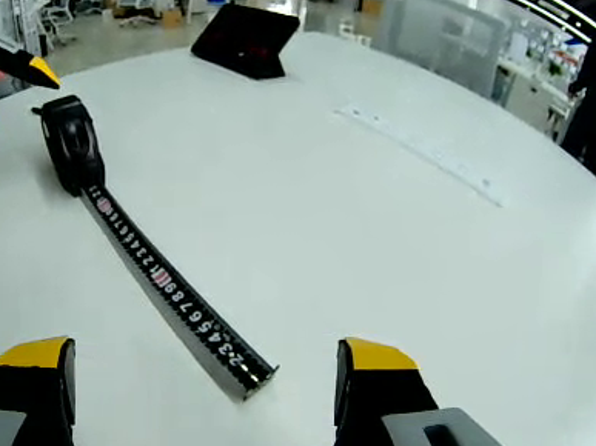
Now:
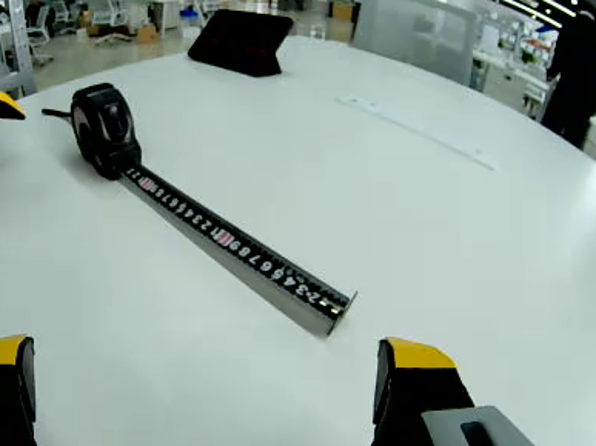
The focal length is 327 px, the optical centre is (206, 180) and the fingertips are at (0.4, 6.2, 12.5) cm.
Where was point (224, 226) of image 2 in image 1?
[163, 265]
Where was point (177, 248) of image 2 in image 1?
[120, 279]
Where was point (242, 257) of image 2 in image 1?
[174, 302]
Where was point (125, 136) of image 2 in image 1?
[87, 153]
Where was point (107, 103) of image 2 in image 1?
[68, 120]
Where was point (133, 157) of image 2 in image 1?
[96, 174]
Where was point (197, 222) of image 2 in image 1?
[141, 255]
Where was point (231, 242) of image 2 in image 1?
[167, 283]
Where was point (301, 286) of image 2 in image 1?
[225, 345]
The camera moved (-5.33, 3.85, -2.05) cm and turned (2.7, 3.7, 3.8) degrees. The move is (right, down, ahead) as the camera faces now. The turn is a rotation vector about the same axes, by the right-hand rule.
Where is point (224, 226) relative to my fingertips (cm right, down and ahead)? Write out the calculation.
Match in image 1: (163, 265)
Lens distortion: small
With the camera's turn undone = (163, 265) rotated by (-2.7, -3.7, -3.8) degrees = (147, 286)
Parallax in x = 147 - 224 = -77 px
Pixels from centre = 147 - 206 = -59 px
Depth = (focal length * move right - pixels from centre * move ahead) / parallax = (327 * (-5.33) - (-59) * (-2.05)) / (-77) = (-1742.91 - 120.95) / (-77) = -1863.86 / (-77) = 24.2 cm
Right of the camera = (x - centre x) * depth / focal length = (224 - 206) * 24.2 / 327 = 1.3 cm
Down from the camera = (y - centre y) * depth / focal length = (226 - 180) * 24.2 / 327 = 3.4 cm
Offset = (right, down, depth) - fingertips = (1.3, 3.4, 24.2) - (0.4, 6.2, 12.5) = (0.9, -2.8, 11.7) cm
Is that point where the fingertips would close? no
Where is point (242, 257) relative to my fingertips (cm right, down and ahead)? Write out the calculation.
Match in image 1: (174, 302)
Lens distortion: small
With the camera's turn undone = (174, 302) rotated by (-2.7, -3.7, -3.8) degrees = (161, 324)
Parallax in x = 161 - 242 = -81 px
Pixels from centre = 161 - 206 = -45 px
Depth = (focal length * move right - pixels from centre * move ahead) / parallax = (327 * (-5.33) - (-45) * (-2.05)) / (-81) = (-1742.91 - 92.25) / (-81) = -1835.16 / (-81) = 22.7 cm
Right of the camera: about 2.6 cm
Down from the camera: about 5.5 cm
Offset = (right, down, depth) - fingertips = (2.6, 5.5, 22.7) - (0.4, 6.2, 12.5) = (2.2, -0.7, 10.2) cm
Is that point where the fingertips would close? no
